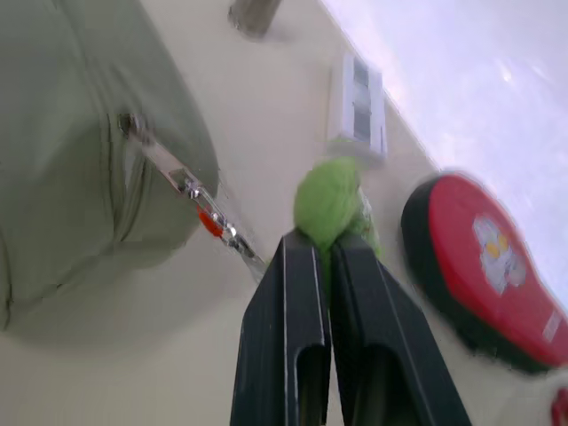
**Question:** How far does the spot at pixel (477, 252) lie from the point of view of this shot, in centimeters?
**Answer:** 38.9 centimeters

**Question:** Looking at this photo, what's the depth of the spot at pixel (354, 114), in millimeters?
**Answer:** 448 millimeters

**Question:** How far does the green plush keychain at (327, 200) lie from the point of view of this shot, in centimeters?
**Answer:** 9.0 centimeters

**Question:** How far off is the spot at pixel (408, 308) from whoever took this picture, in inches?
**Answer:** 2.5 inches

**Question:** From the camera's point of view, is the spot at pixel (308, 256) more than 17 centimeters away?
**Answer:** No

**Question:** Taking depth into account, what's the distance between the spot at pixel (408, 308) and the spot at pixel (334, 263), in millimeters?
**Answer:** 19 millimeters

